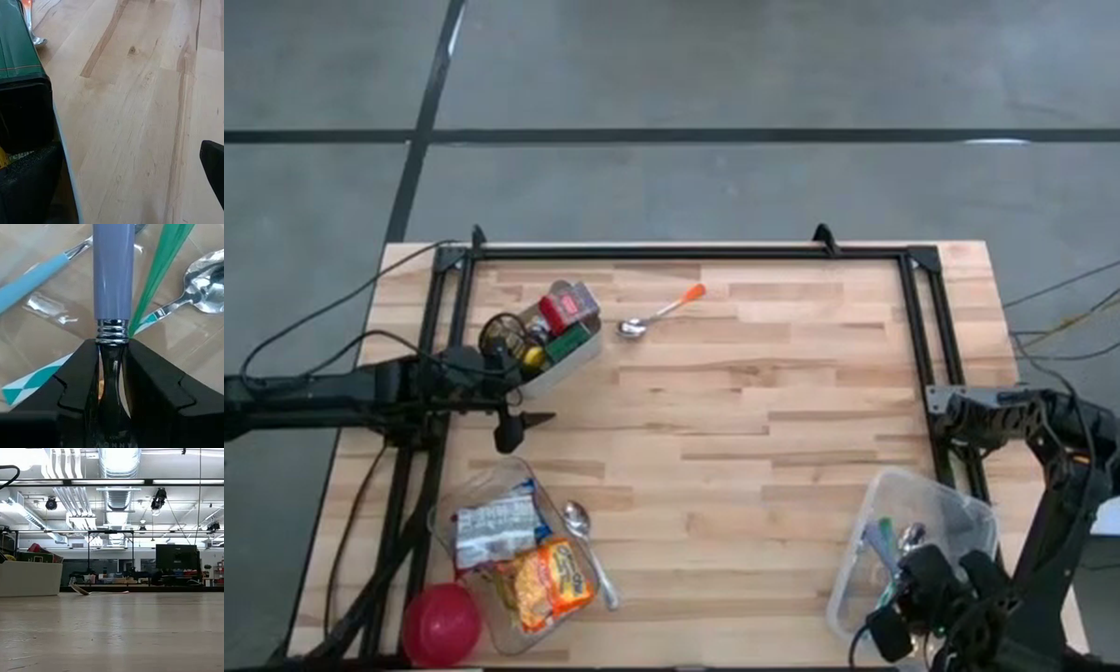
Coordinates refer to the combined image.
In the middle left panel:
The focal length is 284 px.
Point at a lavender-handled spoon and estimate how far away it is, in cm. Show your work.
Position in the image: (114, 230)
Endpoints: (95, 307), (130, 307)
Apparent span = 130 - 95 = 35 px
Physical span ≈ 1.2 cm
Distance = focal length × physical span / apparent span = 284 × 1.2 / 35 = 9.7 cm
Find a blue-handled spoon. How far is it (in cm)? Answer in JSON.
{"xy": [25, 282], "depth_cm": 21.9}
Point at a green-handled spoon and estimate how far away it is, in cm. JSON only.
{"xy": [173, 234], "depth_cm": 21.2}
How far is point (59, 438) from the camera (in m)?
0.036
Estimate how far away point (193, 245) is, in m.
0.217
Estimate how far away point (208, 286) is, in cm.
20.2
